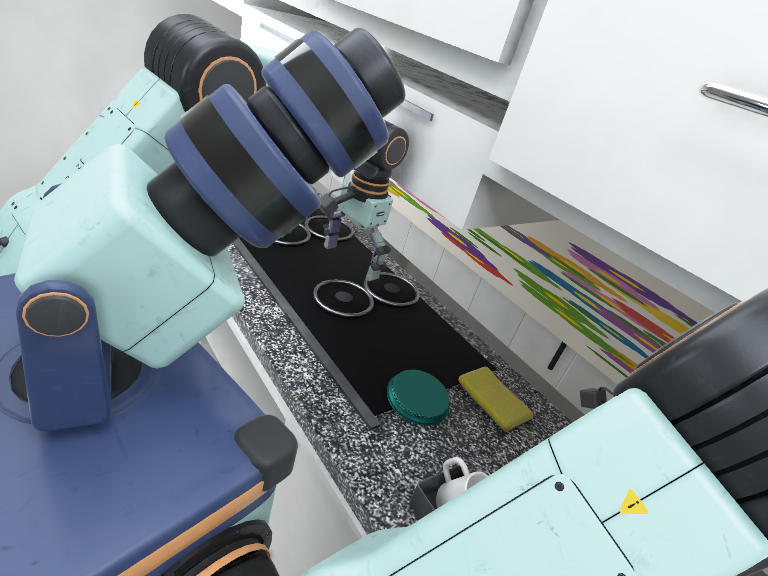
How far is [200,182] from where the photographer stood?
0.855 feet

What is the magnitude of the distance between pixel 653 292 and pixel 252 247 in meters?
1.126

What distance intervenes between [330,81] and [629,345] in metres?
1.078

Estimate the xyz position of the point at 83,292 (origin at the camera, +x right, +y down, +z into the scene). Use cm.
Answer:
(-15.4, 0.2, 24.5)

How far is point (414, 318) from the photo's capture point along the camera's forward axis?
4.649ft

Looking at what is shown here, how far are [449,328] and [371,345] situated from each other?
0.914 feet

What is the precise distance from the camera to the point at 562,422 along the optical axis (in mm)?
1206

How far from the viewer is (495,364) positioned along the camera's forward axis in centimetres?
133.8

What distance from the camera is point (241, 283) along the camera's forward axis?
1.357m

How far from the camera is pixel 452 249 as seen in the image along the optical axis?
1.529 m

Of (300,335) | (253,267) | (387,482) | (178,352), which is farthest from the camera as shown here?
(253,267)

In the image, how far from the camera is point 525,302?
4.378 feet

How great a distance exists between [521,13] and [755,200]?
34.1 centimetres

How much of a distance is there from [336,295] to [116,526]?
1135 millimetres

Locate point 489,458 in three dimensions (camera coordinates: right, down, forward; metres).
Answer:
(0.232, 0.375, 1.049)

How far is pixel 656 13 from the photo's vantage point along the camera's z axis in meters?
0.453

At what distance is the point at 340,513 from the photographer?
955 millimetres

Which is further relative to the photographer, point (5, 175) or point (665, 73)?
point (5, 175)

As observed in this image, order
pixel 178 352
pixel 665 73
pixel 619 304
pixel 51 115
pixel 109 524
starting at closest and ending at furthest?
1. pixel 109 524
2. pixel 178 352
3. pixel 665 73
4. pixel 619 304
5. pixel 51 115

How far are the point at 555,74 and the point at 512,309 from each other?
3.018ft

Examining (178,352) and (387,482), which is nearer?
(178,352)

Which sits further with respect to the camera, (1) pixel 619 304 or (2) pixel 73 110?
(2) pixel 73 110

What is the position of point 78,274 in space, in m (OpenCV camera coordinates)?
(-0.159, -0.007, 0.249)
